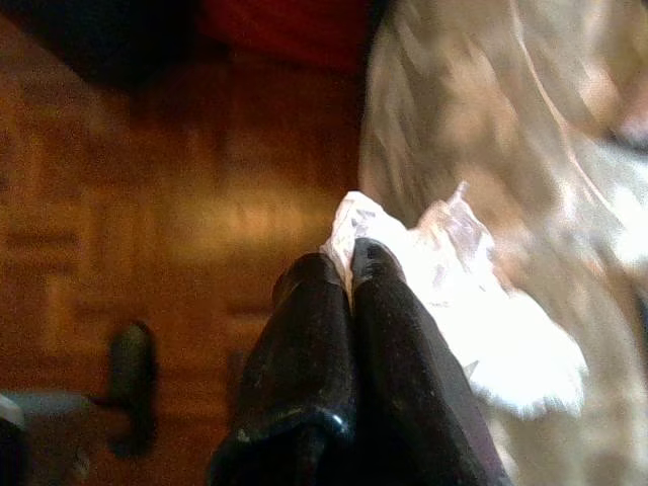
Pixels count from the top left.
The Euclidean distance from the bed at 456,112 to pixel 395,287 measures 249 millimetres.
Pixel 316,89 sits 819 millimetres from the camera.
The scene depth at the bed at 456,112 is 287 millimetres.
Pixel 174,318 appears at a camera distance of 659 millimetres.
Pixel 395,287 appears at a camera distance of 73 millimetres.
The distance from pixel 316,89 to pixel 618,422 is 734 millimetres.
Pixel 108,264 is at a depth of 669 millimetres.
